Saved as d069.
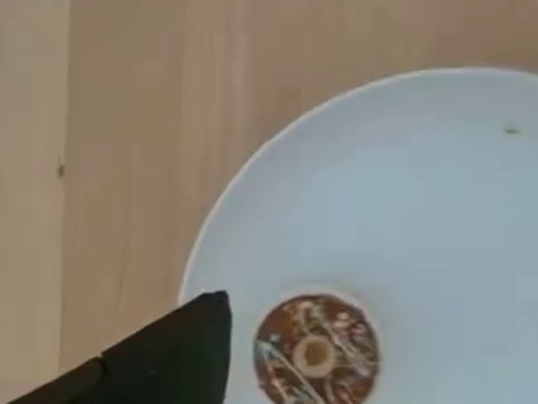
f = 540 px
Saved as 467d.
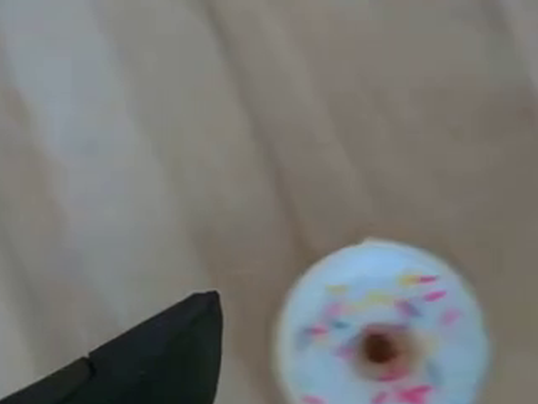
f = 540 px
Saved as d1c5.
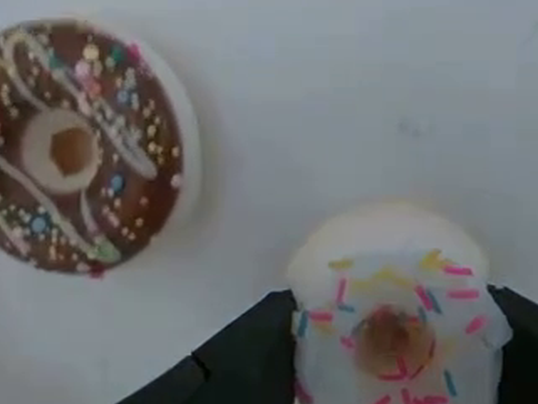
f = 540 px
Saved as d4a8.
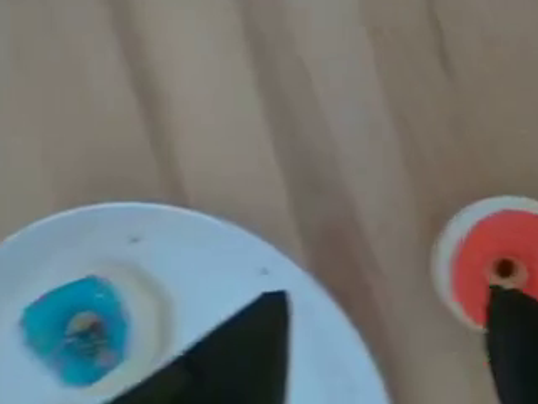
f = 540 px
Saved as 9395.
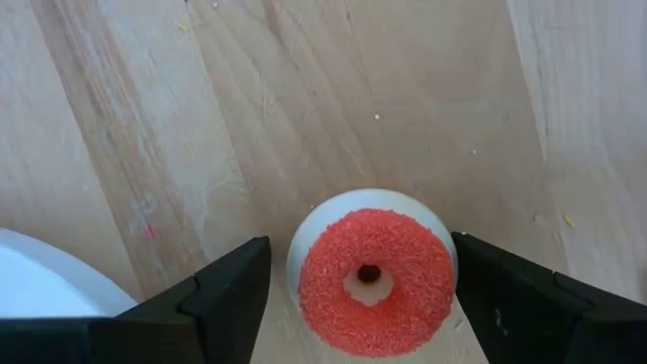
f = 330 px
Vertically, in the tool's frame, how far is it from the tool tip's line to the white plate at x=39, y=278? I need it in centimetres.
down: 0.5 centimeters
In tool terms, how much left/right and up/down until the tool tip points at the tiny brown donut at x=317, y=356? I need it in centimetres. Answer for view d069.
left: 1.6 centimeters / down: 6.1 centimeters
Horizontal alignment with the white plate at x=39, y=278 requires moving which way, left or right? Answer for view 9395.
left
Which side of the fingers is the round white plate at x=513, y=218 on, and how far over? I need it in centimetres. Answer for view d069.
right: 5.2 centimeters
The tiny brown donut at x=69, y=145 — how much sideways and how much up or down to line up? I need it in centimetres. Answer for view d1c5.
left: 5.8 centimeters / up: 3.2 centimeters
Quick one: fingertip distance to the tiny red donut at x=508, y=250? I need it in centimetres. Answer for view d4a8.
9.4 centimeters
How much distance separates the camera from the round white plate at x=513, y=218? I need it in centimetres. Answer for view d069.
18.8 centimeters
